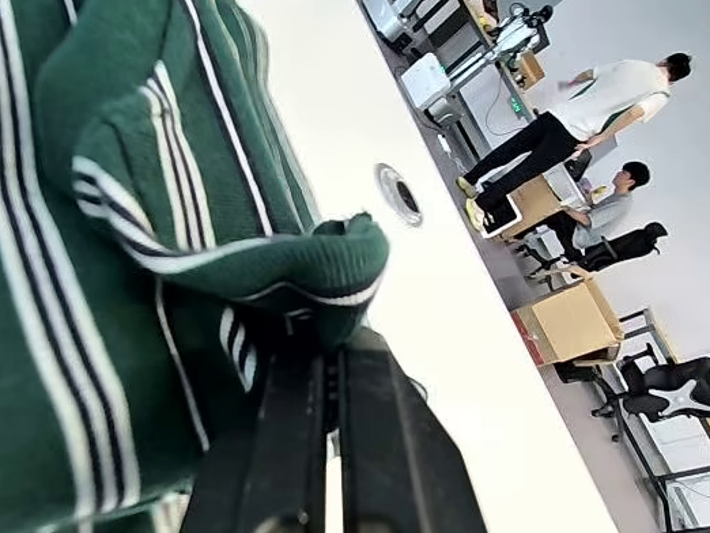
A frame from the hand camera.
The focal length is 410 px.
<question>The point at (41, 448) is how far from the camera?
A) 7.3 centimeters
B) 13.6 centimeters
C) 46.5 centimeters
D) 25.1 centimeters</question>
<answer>A</answer>
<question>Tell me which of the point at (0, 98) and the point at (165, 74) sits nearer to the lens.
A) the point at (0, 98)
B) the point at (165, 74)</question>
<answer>A</answer>
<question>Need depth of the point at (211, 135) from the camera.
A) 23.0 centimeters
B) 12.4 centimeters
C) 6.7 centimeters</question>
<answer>B</answer>
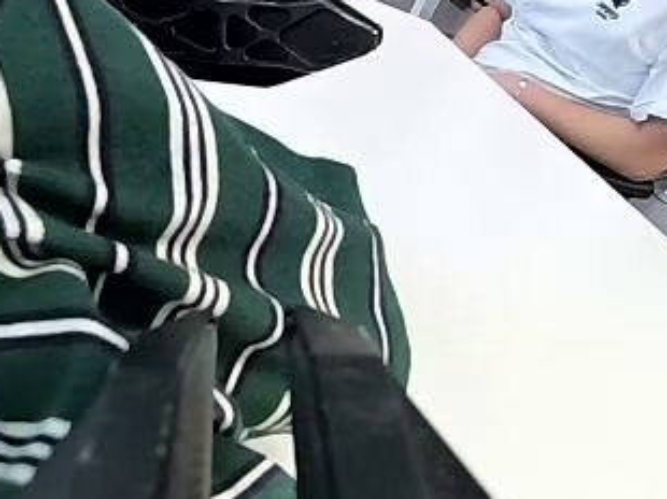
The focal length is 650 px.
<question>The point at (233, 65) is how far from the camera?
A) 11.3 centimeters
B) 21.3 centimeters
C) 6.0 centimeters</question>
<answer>B</answer>
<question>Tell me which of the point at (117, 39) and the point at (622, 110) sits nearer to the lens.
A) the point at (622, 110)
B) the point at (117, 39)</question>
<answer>B</answer>
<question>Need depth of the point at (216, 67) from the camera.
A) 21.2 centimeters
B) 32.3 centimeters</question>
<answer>A</answer>
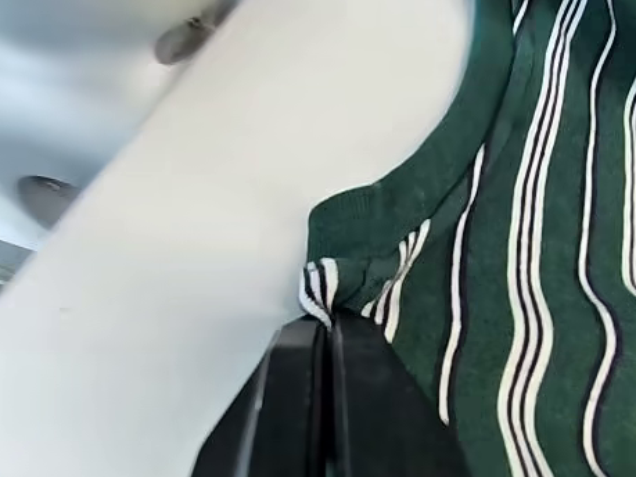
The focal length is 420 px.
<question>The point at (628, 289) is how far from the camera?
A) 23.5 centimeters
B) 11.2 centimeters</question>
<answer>B</answer>
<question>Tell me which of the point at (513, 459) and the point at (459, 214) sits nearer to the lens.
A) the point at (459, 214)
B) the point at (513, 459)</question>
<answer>B</answer>
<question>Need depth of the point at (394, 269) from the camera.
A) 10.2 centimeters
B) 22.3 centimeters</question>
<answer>A</answer>
